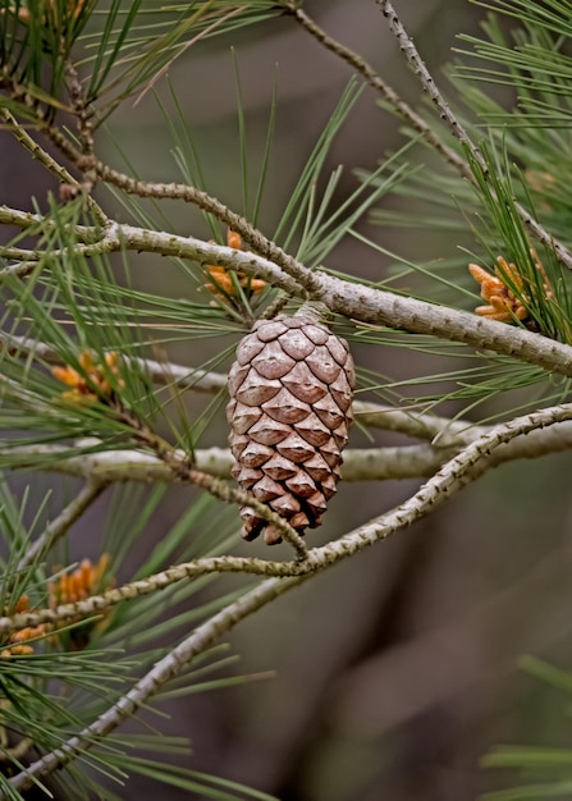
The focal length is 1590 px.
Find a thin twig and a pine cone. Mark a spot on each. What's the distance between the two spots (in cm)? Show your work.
Thin twig: at (154, 680), depth: about 64.1 cm
Pine cone: at (288, 417), depth: about 54.8 cm
Offset across the image: about 11.9 cm
Depth offset = 64.1 - 54.8 = 9.3 cm
Straight-line distance = sqrt(offset across the image^2 + depth offset^2) = sqrt(11.9^2 + 9.3^2) = 15.1 cm
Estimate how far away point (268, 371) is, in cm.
55.3
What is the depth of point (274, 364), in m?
0.554
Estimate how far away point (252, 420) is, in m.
0.548
